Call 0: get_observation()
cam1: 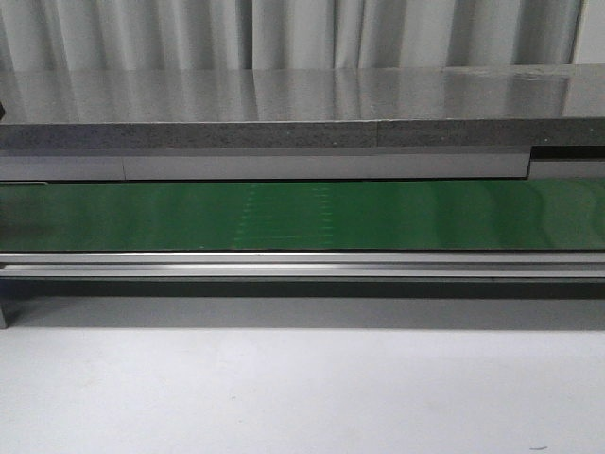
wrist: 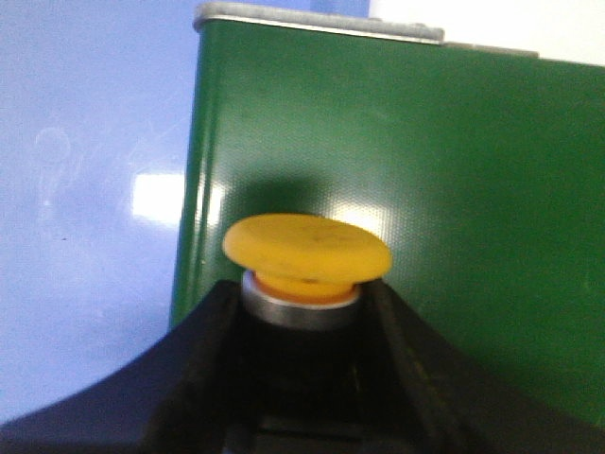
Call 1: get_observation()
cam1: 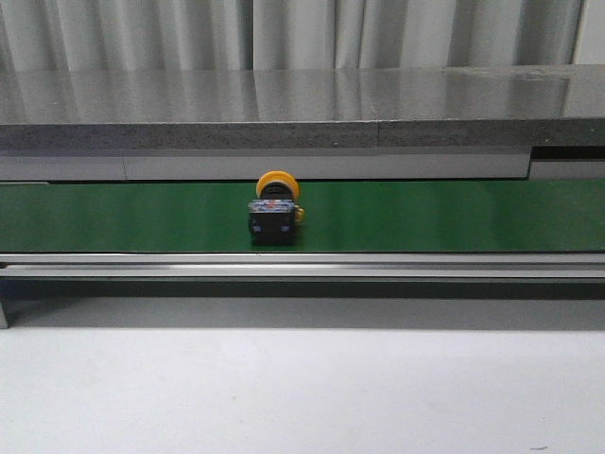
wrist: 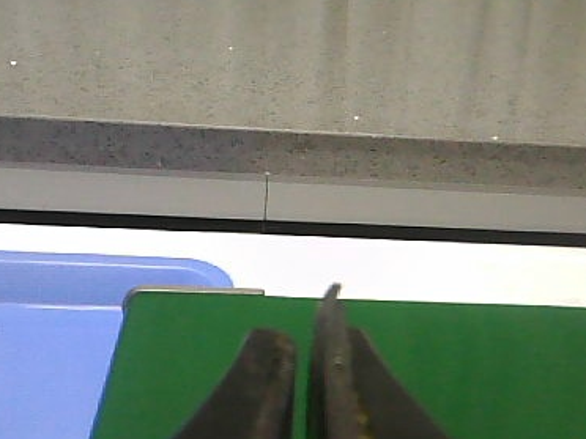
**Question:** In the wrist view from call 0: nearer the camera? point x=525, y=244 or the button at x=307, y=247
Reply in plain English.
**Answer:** Going with the button at x=307, y=247.

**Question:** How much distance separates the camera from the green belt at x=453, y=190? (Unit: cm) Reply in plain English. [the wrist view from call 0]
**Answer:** About 15.0 cm.

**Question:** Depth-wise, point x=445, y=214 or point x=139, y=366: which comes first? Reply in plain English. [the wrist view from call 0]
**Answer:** The closer one is point x=139, y=366.

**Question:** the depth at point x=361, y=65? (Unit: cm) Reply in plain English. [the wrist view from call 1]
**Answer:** Roughly 74.4 cm.

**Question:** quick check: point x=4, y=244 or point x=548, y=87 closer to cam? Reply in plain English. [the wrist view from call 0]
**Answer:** I'd say point x=548, y=87.

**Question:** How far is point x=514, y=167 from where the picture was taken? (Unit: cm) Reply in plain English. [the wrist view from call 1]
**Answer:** Somewhere near 60.9 cm.

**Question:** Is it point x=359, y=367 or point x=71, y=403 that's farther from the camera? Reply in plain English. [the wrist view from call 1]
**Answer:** Looks like point x=71, y=403.

